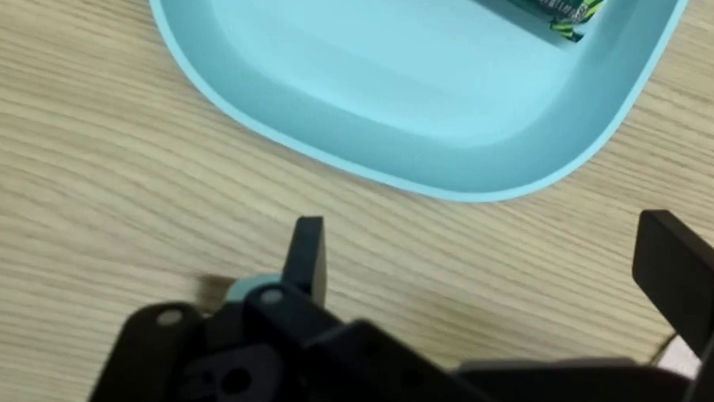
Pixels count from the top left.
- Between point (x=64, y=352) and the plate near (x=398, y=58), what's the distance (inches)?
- 7.5 inches
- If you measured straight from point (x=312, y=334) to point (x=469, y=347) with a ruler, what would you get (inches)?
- 7.5 inches
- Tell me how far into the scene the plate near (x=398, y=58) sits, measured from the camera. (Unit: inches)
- 9.1 inches
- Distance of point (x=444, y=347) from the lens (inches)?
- 10.7 inches
